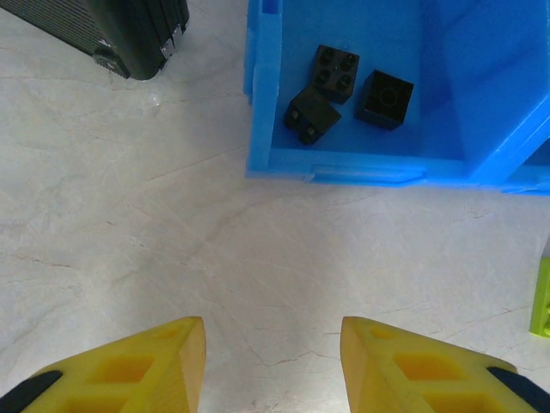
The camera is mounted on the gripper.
<question>i need the depth for the spot at pixel (x=514, y=85)
In millimetres, please.</question>
<answer>178 millimeters</answer>
<question>Say which is more distant from the camera: the spot at pixel (x=94, y=128) or the containers at (x=361, y=163).</question>
<answer>The spot at pixel (x=94, y=128)</answer>
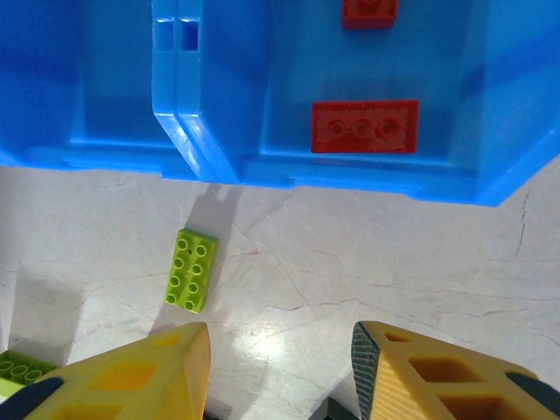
<question>i need the depth for the green brick at (x=192, y=269)
In millimetres, please.</question>
<answer>268 millimeters</answer>
<question>Say which is more distant from the camera: the spot at pixel (x=153, y=382) or the spot at pixel (x=291, y=206).</question>
<answer>The spot at pixel (x=291, y=206)</answer>
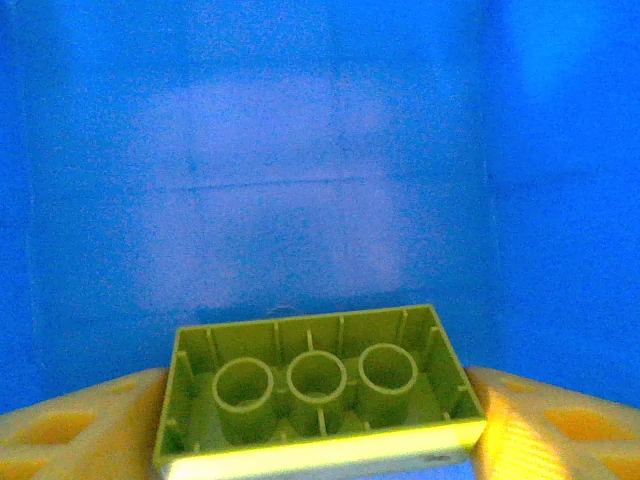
<question>i need the depth for the lime-green lego at (x=318, y=400)
In millimetres, please.</question>
<answer>78 millimeters</answer>
<question>Say which is more distant from the camera: the containers at (x=300, y=150) or the spot at pixel (x=627, y=334).</question>
<answer>The containers at (x=300, y=150)</answer>
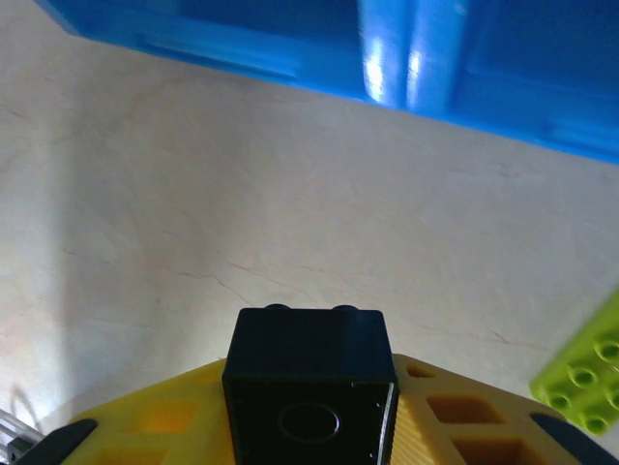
<question>i need the depth for the black lego cube at (x=308, y=397)
In millimetres, please.</question>
<answer>70 millimeters</answer>
<question>Say which is more distant from the camera: the spot at pixel (x=291, y=407) or the spot at pixel (x=462, y=39).</question>
<answer>The spot at pixel (x=462, y=39)</answer>
